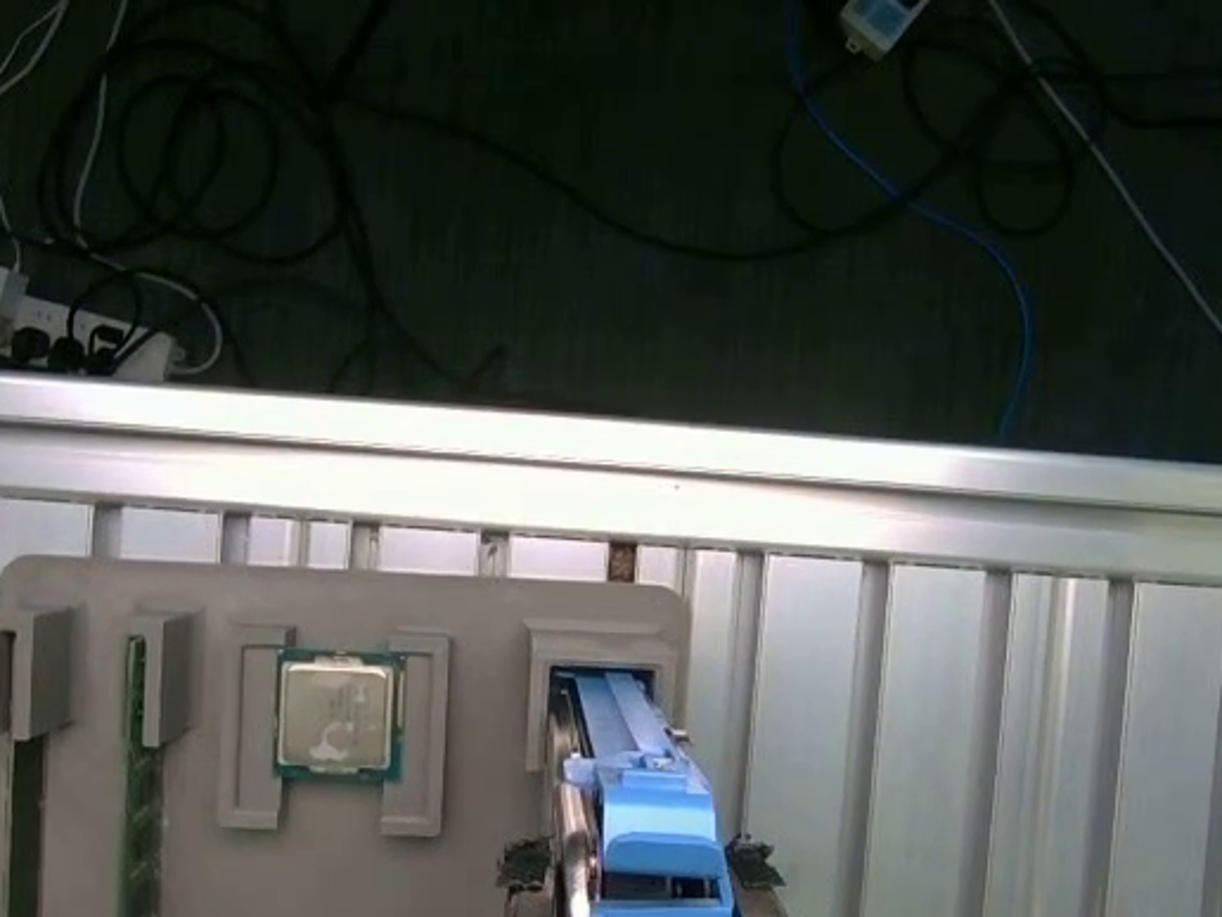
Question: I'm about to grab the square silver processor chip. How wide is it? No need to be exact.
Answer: 0.03 m.

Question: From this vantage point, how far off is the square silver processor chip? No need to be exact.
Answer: 0.27 m.

